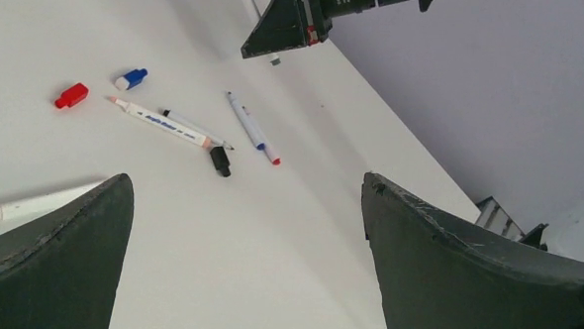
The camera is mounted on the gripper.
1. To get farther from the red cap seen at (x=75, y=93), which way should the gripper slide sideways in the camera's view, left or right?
right
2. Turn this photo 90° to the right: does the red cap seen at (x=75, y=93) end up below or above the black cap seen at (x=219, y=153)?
above
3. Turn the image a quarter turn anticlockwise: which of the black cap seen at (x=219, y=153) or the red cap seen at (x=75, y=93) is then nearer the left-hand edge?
the red cap
